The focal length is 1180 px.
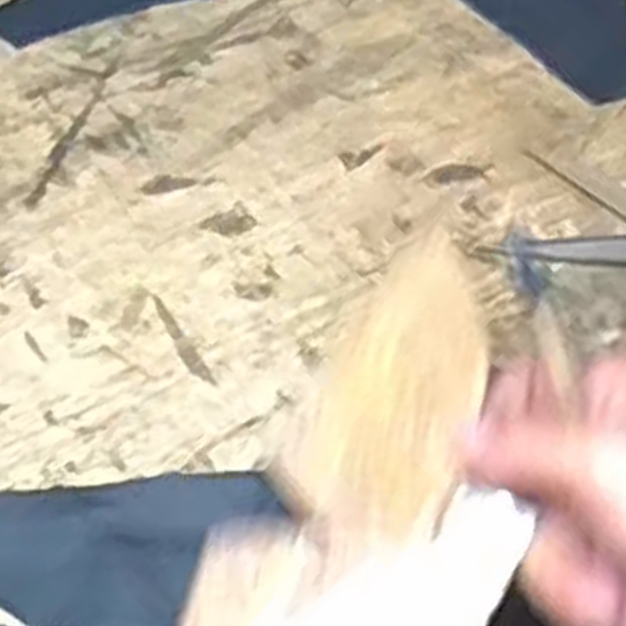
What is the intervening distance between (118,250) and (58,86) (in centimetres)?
9.9

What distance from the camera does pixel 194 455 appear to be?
418 mm

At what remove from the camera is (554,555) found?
312 mm

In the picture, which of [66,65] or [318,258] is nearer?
[318,258]

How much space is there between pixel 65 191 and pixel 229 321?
9.8cm

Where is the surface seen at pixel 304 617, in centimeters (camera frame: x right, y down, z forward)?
(-0.2, 8.3, 33.3)

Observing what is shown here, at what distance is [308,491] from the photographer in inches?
13.41

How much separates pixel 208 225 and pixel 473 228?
0.347ft

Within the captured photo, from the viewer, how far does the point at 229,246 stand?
470mm

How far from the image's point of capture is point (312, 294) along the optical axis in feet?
1.489

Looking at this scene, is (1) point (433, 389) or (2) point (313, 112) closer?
(1) point (433, 389)

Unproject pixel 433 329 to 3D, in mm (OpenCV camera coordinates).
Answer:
(36, 5, 352)

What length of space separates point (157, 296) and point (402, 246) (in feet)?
0.317

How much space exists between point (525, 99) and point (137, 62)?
174 mm

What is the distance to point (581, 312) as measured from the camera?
1.450 ft

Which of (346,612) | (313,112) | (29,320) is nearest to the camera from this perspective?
(346,612)

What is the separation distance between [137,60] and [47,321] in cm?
14.2

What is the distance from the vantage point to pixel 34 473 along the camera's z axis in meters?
0.419

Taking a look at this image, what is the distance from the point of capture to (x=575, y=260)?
45.4 cm

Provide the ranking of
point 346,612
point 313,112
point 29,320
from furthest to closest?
point 313,112 > point 29,320 > point 346,612

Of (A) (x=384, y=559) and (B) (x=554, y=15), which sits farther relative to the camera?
(B) (x=554, y=15)

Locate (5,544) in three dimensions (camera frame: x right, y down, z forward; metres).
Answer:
(-0.100, 0.075, 0.404)

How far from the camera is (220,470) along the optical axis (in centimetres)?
41.3
